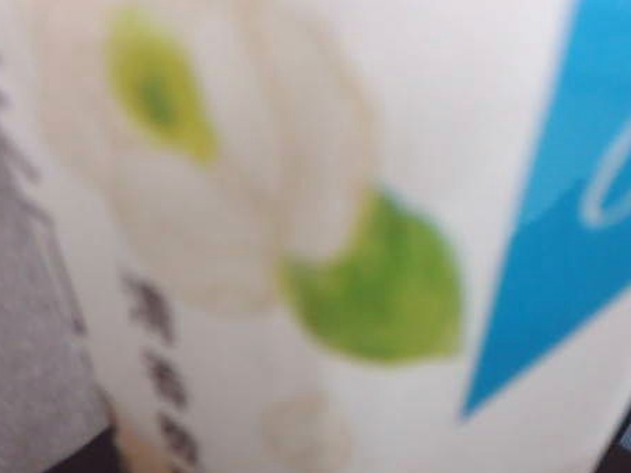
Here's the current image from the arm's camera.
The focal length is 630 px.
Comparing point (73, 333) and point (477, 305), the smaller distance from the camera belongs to point (477, 305).
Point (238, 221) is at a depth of 2.0 inches.
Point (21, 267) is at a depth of 11.4 inches.
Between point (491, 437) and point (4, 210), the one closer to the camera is point (491, 437).
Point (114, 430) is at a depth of 3.1 inches.
